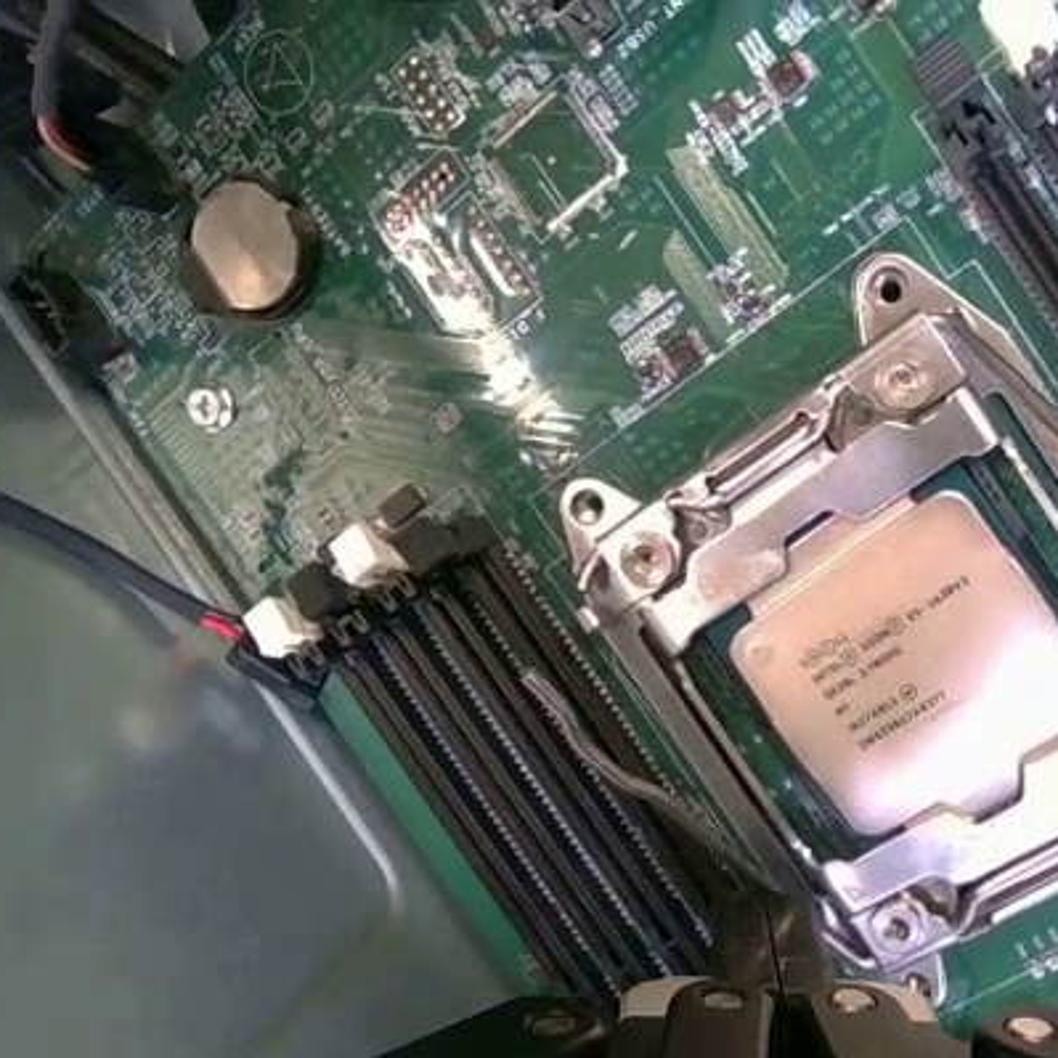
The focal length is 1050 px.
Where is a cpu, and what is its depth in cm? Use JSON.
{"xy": [910, 666], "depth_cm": 15.1}
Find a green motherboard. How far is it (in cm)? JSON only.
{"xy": [396, 399], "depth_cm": 17.0}
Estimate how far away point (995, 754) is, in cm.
15.1
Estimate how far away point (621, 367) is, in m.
0.160
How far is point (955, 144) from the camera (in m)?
0.131
